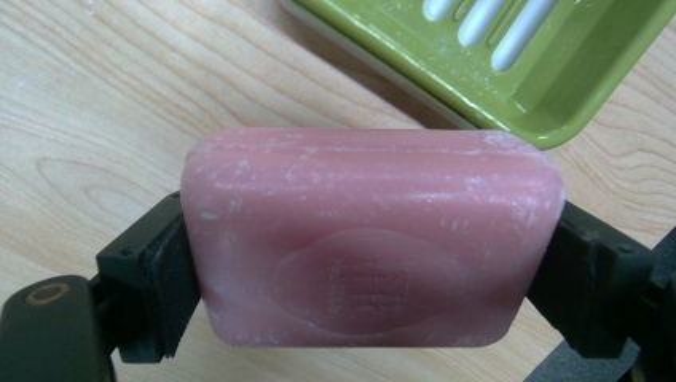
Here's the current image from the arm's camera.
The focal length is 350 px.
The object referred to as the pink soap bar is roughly seven centimetres long.
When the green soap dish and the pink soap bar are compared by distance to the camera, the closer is the pink soap bar.
